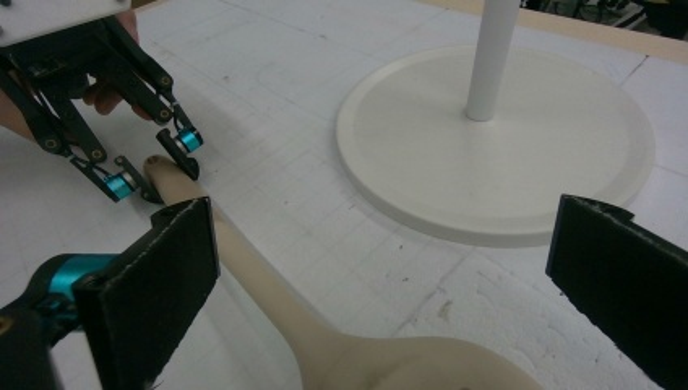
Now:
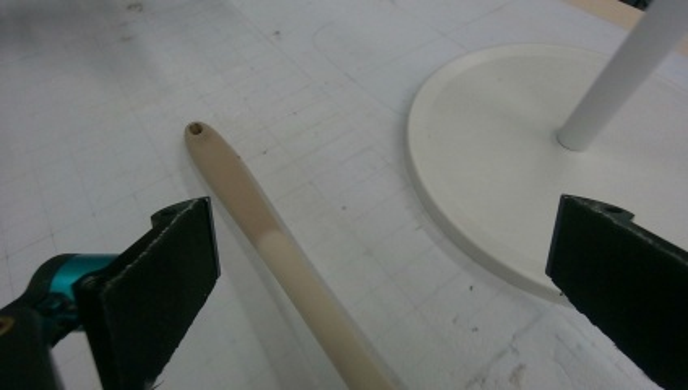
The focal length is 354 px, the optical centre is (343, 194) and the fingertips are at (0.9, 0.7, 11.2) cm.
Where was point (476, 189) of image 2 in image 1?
[398, 166]
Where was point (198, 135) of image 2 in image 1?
[153, 164]
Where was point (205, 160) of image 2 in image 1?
[160, 181]
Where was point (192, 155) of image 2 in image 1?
[150, 180]
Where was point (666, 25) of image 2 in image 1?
[502, 3]
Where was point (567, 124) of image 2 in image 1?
[468, 100]
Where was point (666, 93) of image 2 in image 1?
[543, 62]
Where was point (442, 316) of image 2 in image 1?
[376, 273]
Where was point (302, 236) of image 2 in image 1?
[249, 230]
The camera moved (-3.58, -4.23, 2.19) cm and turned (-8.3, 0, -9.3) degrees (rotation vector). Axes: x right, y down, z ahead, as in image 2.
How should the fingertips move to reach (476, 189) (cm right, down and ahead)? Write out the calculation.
Same point in image 1: (398, 166)
Lens distortion: small
With the camera's turn undone = (398, 166) rotated by (8.3, 0, 9.3) degrees = (407, 123)
Disparity in x = 407 - 476 = -69 px
Pixels from centre = 407 - 343 = 64 px
Depth = (focal length · move right - pixels from centre · move ahead) / disparity = (354 · (-3.58) - 64 · 2.19) / (-69) = (-1267.32 - 140.16) / (-69) = -1407.48 / (-69) = 20.4 cm
Right of the camera = (x - centre x) · depth / focal length = (476 - 343) · 20.4 / 354 = 7.7 cm
Down from the camera = (y - centre y) · depth / focal length = (189 - 194) · 20.4 / 354 = -0.3 cm
Offset = (right, down, depth) - fingertips = (7.7, -0.3, 20.4) - (0.9, 0.7, 11.2) = (6.8, -1.0, 9.2) cm
If I closed now, would that point be between the fingertips? no
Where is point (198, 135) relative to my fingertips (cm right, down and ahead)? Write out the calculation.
Same point in image 1: (153, 164)
Lens distortion: small
With the camera's turn undone = (153, 164) rotated by (8.3, 0, 9.3) degrees = (159, 80)
Disparity in y = 80 - 135 = -55 px
Pixels from centre = 80 - 194 = -114 px
Depth = (focal length · move down - pixels from centre · move ahead) / disparity = (354 · (-4.23) - (-114) · 2.19) / (-55) = (-1497.42 - (-249.66)) / (-55) = -1247.76 / (-55) = 22.7 cm
Right of the camera = (x - centre x) · depth / focal length = (198 - 343) · 22.7 / 354 = -9.3 cm
Down from the camera = (y - centre y) · depth / focal length = (135 - 194) · 22.7 / 354 = -3.8 cm
Offset = (right, down, depth) - fingertips = (-9.3, -3.8, 22.7) - (0.9, 0.7, 11.2) = (-10.2, -4.5, 11.5) cm
If I closed now, would that point be between the fingertips? no
